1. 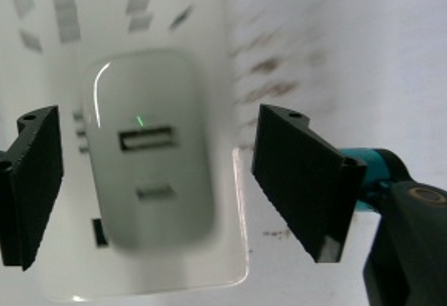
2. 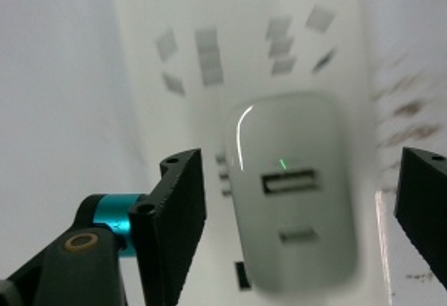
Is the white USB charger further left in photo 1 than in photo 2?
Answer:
yes
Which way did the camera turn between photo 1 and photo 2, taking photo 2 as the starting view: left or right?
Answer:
right
